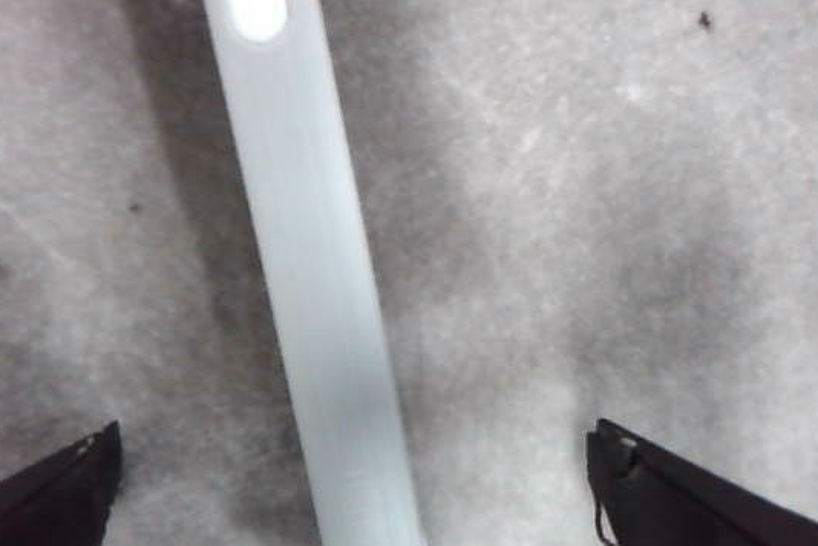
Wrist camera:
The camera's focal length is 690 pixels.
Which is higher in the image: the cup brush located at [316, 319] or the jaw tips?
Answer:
The cup brush located at [316, 319] is higher in the image.
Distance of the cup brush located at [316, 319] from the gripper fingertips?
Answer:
From the fingertips, the distance to the cup brush located at [316, 319] comes to 30mm.
